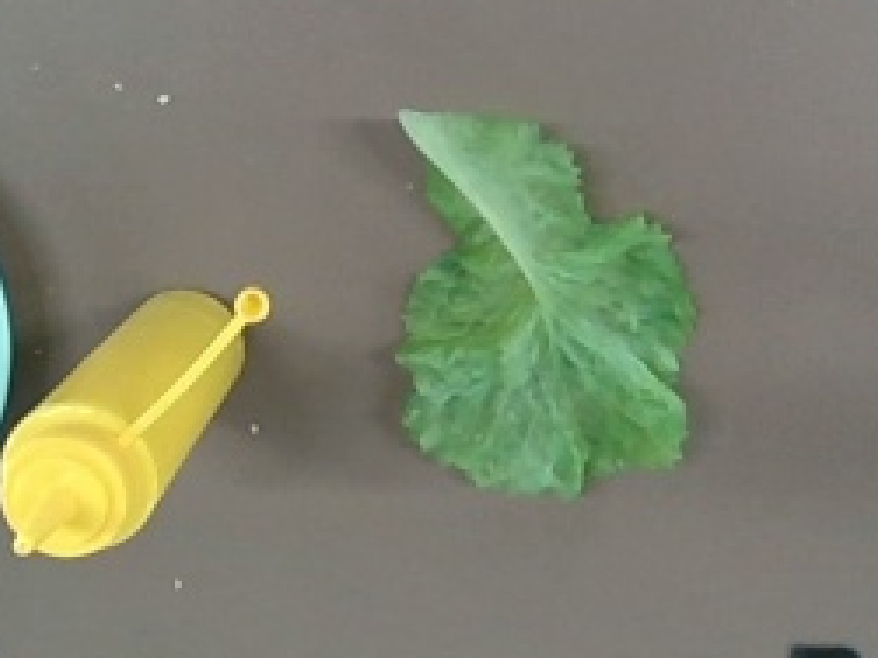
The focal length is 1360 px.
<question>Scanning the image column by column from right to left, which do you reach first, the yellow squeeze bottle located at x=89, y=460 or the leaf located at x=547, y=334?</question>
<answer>The leaf</answer>
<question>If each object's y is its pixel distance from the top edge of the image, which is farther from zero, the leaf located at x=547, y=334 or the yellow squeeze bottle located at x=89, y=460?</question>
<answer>The yellow squeeze bottle</answer>
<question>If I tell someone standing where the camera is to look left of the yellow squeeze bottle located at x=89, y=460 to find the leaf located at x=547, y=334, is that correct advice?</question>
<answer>No</answer>
